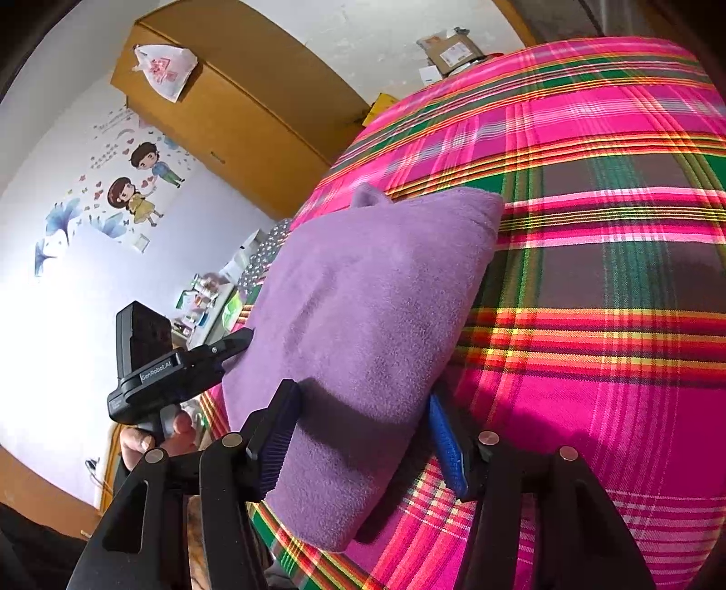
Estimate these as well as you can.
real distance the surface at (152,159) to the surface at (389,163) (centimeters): 184.6
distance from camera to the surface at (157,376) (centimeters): 18.0
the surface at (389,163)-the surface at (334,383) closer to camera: surface at (334,383)
